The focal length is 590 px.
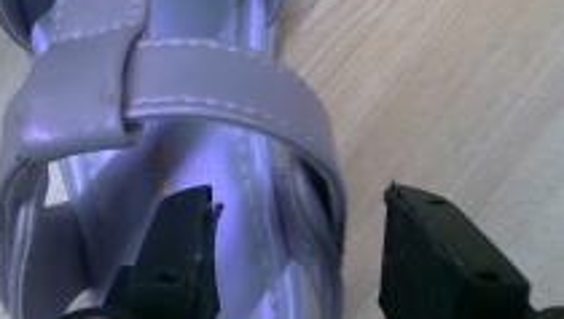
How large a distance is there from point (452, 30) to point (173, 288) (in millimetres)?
110

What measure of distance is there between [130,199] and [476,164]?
8.9 centimetres

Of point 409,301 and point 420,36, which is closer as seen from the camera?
point 409,301

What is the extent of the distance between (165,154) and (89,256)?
0.030 m

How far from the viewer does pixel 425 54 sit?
0.504 feet

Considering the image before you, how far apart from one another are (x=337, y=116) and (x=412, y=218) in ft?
0.208

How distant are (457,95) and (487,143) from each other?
0.015 metres

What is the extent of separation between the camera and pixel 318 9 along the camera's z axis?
5.98 inches

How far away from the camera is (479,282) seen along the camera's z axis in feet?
0.245

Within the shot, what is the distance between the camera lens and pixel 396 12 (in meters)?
0.153

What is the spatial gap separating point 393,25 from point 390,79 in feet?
0.044

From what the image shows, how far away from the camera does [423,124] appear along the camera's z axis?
155 mm

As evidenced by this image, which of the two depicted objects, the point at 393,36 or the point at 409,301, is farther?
the point at 393,36

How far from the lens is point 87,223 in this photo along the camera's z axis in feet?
0.436

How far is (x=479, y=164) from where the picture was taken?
156mm

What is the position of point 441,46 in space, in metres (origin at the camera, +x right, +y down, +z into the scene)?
(0.040, -0.028, 0.153)

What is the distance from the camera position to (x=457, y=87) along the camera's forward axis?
15.4cm

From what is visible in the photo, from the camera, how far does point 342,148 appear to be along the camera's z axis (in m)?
0.155

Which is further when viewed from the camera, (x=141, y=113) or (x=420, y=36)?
(x=420, y=36)

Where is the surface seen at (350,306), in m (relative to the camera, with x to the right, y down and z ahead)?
(0.018, 0.040, 0.158)

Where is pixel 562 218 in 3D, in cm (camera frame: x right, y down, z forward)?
(7.3, 1.6, 15.8)
